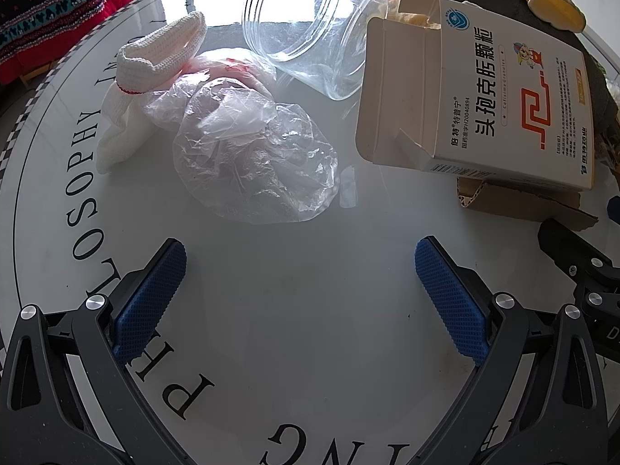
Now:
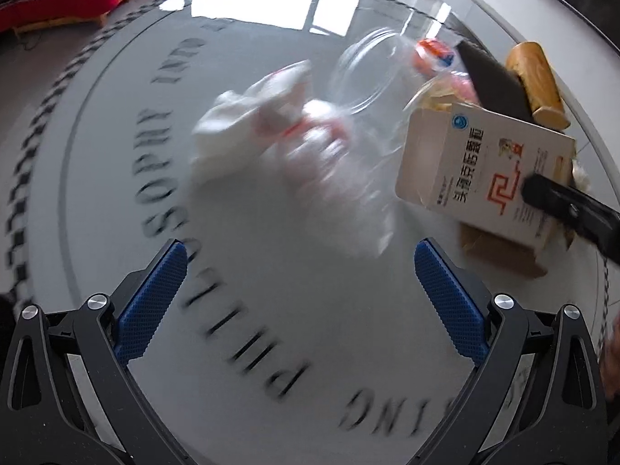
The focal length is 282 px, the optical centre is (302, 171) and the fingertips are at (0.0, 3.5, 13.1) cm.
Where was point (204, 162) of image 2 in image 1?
[105, 142]
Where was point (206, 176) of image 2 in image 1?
[112, 158]
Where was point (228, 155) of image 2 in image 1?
[125, 130]
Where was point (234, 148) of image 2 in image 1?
[126, 119]
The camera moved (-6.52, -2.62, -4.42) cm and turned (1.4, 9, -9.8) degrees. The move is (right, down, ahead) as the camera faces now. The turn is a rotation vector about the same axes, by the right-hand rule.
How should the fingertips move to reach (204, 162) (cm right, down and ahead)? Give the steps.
Same point in image 1: (105, 142)
Lens distortion: too large to triangulate
Estimated depth ≈ 16.1 cm
Right of the camera ≈ -5.8 cm
Down from the camera ≈ -0.5 cm
Offset = (right, down, depth) − fingertips = (-5.8, -0.5, 16.1) − (0.0, 3.5, 13.1) = (-5.8, -4.0, 3.0) cm
If I closed now, would that point be between the fingertips? no
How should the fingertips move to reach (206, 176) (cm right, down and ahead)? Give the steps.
Same point in image 1: (112, 158)
Lens distortion: too large to triangulate
Estimated depth ≈ 16.6 cm
Right of the camera = (x − centre x) × depth ÷ focal length = (206 − 302) × 16.6 ÷ 282 = -5.7 cm
Down from the camera = (y − centre y) × depth ÷ focal length = (176 − 171) × 16.6 ÷ 282 = 0.3 cm
Offset = (right, down, depth) − fingertips = (-5.7, 0.3, 16.6) − (0.0, 3.5, 13.1) = (-5.7, -3.2, 3.5) cm
If I closed now, would that point be between the fingertips? no
